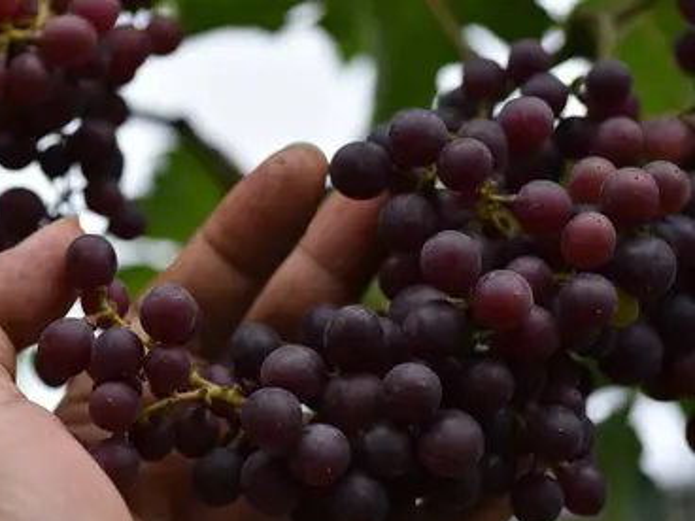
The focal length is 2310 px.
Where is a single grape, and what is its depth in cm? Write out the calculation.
Pixel: (643, 267)
Edge pixels: (612, 259), (677, 274)
Apparent size = sqrt((677 - 612)**2 + (274 - 259)**2) = 67 px
True size ~ 1.6 cm
Distance from the camera = focal length * true size / apparent size = 2310 * 1.6 / 67 = 55.2 cm
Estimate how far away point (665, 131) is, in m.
0.60
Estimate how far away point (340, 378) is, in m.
0.56
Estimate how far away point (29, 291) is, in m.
0.59
